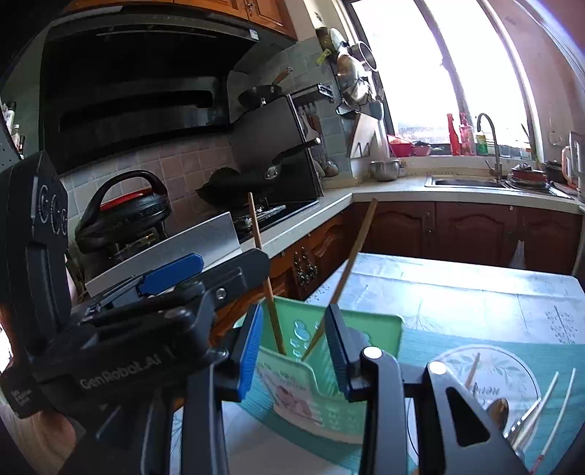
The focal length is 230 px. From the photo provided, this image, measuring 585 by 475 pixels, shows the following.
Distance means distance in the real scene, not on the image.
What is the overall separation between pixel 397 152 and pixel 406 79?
0.66 m

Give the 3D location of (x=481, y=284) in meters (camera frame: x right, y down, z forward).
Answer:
(0.396, 0.071, 0.343)

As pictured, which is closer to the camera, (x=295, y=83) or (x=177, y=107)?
(x=177, y=107)

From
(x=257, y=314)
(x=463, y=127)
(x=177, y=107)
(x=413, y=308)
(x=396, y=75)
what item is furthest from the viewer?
(x=396, y=75)

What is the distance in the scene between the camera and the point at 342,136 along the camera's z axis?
3.354ft

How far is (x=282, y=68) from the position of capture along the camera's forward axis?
3.230ft

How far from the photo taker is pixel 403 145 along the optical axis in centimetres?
119.4

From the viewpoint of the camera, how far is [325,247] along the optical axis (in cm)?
79.4

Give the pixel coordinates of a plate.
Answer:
[511, 369]

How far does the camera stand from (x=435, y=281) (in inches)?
16.01

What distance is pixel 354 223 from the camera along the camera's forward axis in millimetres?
968

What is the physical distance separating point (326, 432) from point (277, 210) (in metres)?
0.75

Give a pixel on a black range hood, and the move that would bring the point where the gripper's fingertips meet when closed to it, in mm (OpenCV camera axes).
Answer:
(146, 84), offset (-645, -768, 486)

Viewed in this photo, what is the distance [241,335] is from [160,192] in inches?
23.42

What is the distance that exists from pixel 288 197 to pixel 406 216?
0.51 m

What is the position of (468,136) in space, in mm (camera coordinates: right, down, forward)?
(1090, -711, 931)

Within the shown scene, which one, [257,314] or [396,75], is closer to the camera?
[257,314]

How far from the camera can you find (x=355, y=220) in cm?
95.9

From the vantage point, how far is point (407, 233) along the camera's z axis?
0.85 m
